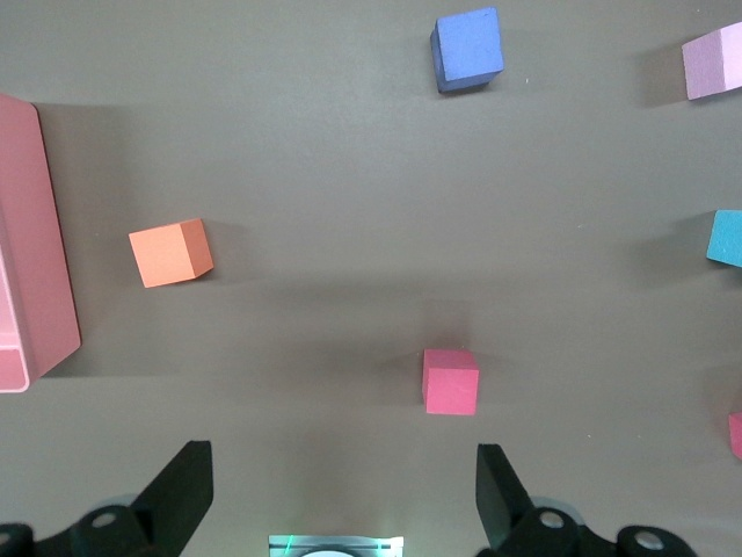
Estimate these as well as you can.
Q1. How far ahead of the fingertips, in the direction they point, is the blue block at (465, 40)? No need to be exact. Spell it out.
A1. Thirty centimetres

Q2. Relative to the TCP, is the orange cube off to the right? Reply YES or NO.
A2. NO

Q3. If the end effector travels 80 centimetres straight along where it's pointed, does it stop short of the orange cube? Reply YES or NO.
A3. NO

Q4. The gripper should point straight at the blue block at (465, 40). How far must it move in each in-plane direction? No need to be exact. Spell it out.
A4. Right ten centimetres, up twenty-eight centimetres

